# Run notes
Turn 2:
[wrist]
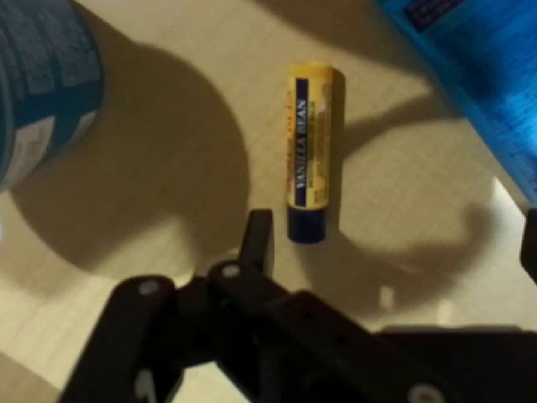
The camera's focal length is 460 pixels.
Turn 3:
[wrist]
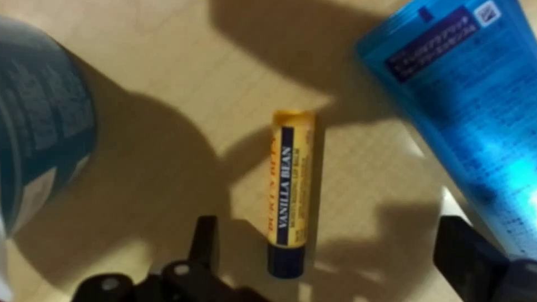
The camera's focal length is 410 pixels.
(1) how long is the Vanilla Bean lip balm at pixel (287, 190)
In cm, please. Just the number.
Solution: 6.7
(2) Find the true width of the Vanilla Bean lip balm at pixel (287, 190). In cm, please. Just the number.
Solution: 1.5
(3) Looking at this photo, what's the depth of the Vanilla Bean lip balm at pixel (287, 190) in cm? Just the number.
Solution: 15.3
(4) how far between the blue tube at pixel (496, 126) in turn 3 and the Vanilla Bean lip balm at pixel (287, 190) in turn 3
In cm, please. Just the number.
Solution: 7.5
